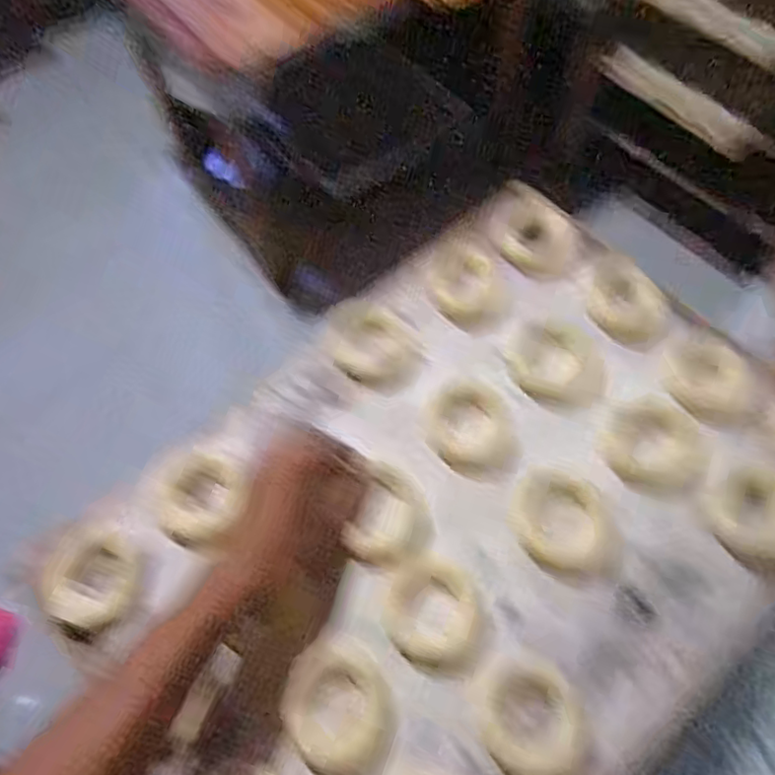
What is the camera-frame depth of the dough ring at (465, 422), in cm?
53.6
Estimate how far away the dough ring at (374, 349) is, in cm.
57.0
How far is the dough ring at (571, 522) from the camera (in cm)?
48.7
